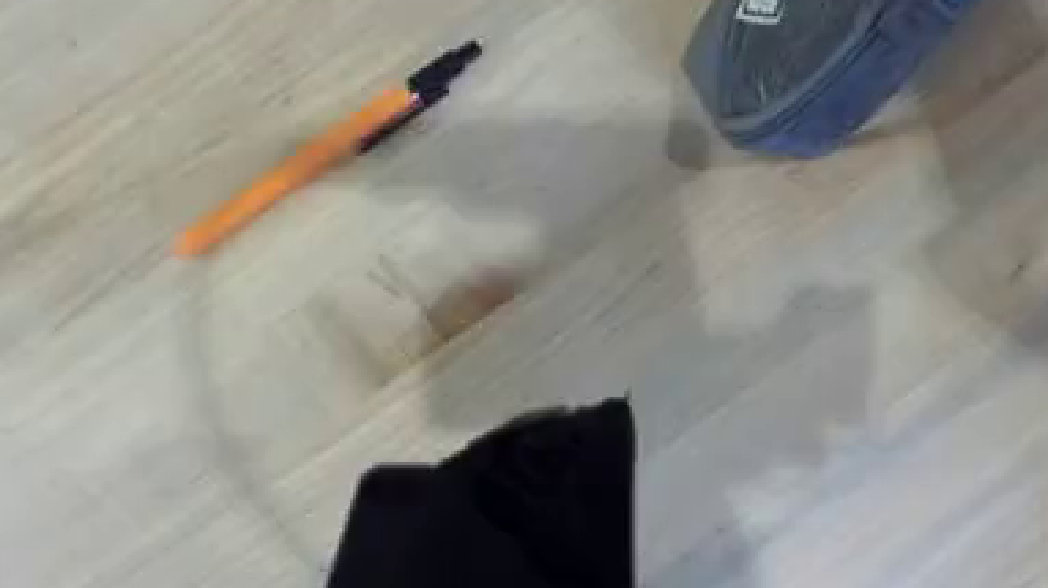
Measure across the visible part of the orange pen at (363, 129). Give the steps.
True size ≈ 14.8 cm
Edges: (176, 252), (480, 53)
Size in pixels = √((480 - 176)² + (252 - 53)²) = 363 px
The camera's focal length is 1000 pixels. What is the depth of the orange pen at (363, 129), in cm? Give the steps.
Depth = focal length × true size / size in pixels = 1000 × 14.8 / 363 = 40.8 cm
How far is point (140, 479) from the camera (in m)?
0.410
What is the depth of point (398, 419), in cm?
42.4
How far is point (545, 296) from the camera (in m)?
0.429
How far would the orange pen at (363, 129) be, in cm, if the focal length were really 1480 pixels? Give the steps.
Depth = focal length × true size / size in pixels = 1480 × 14.8 / 363 = 60.3 cm
